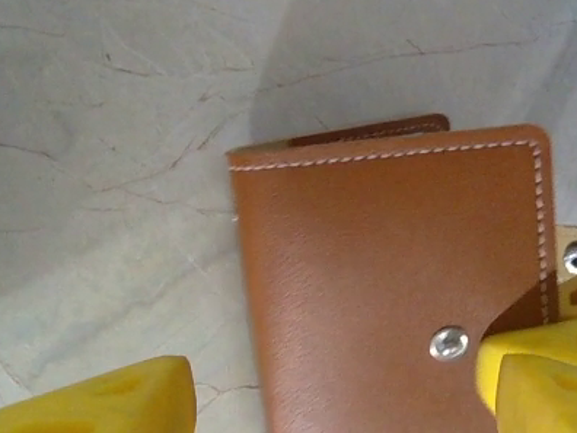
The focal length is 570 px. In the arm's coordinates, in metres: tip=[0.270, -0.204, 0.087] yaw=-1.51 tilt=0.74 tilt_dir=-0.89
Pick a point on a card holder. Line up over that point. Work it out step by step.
Card holder: at (378, 299)
Spot straight below the gripper: (183, 296)
Offset right in the picture ≈ 0.036 m
Offset up in the picture ≈ 0.002 m
Picture right, in the arm's axes = (cos(yaw), sin(yaw)) = (cos(-1.51), sin(-1.51)) = (0.061, -0.998)
Picture up, in the arm's axes = (-sin(yaw), cos(yaw)) = (0.998, 0.061)
Move = offset right × picture right + offset up × picture up = 0.036 × (0.061, -0.998) + 0.002 × (0.998, 0.061) = (0.004, -0.036) m
Target = tip + move = (0.270, -0.204) + (0.004, -0.036) = (0.274, -0.240) m
Distance to move = √(0.004² + (-0.036)²) = 0.036 m
Lined up already (within 0.02 m)? 0.036 ≥ 0.02, so no
